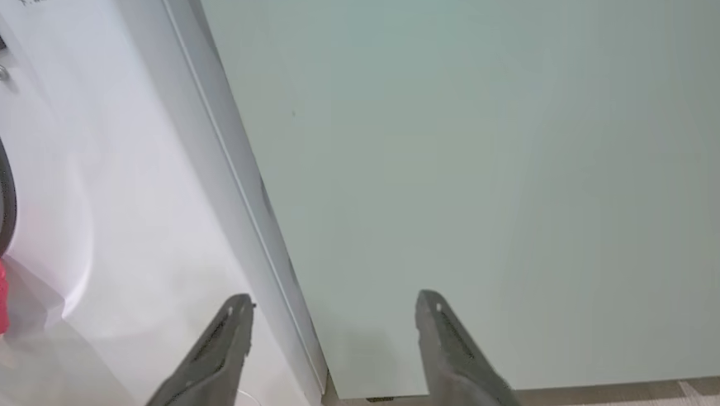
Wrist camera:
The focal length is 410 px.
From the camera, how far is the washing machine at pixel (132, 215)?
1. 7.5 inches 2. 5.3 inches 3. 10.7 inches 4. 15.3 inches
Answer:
3
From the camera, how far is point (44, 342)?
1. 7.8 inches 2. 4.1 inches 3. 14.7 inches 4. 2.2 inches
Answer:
3
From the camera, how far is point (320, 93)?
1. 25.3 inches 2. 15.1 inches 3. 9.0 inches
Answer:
3
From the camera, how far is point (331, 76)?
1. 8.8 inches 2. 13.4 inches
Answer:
1
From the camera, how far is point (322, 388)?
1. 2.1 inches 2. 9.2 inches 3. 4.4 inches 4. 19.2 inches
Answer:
4
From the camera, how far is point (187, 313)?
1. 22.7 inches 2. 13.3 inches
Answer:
2
